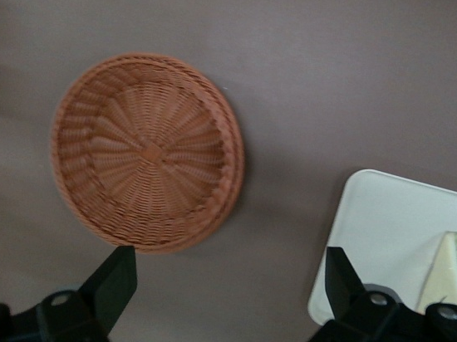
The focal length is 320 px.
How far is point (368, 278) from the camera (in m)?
0.51
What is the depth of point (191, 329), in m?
0.55
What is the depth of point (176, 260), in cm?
53.8
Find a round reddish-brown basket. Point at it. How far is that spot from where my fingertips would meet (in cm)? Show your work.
Where the fingertips would meet: pixel (233, 250), depth ≈ 16.3 cm
Round reddish-brown basket: pixel (149, 150), depth ≈ 50.3 cm
Ahead = object depth − fingertip depth = 50.3 − 16.3 = 34.0 cm
Right of the fingertips ≈ -15.7 cm
Down from the fingertips ≈ -4.7 cm
Straight-line distance = √(ahead² + right² + down²) = √(34.0² + (-15.7)² + (-4.7)²) = 37.7 cm
